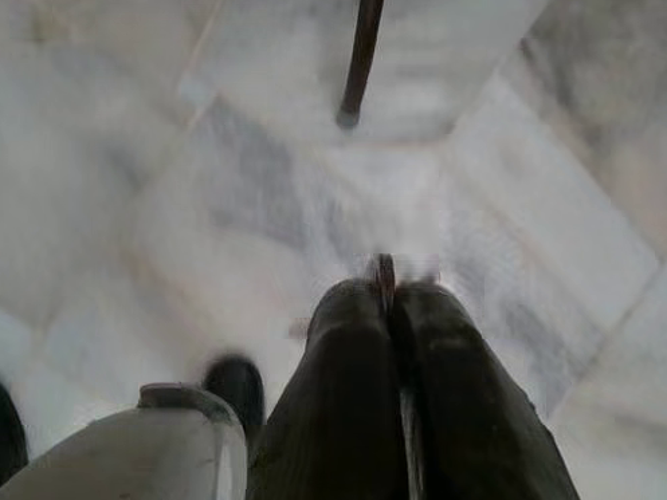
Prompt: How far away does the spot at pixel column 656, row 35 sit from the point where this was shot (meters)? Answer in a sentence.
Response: It's about 0.674 metres away.

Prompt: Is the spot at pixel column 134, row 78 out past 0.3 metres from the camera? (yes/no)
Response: yes

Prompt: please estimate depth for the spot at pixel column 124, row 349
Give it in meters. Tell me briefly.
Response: 0.626 metres, roughly.

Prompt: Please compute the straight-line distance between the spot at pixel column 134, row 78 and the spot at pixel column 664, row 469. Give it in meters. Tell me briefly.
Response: Close to 0.810 metres.

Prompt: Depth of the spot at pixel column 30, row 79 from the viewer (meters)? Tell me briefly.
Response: Maybe 0.631 metres.

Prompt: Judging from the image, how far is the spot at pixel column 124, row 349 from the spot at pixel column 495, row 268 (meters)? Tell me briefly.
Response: Roughly 0.450 metres.

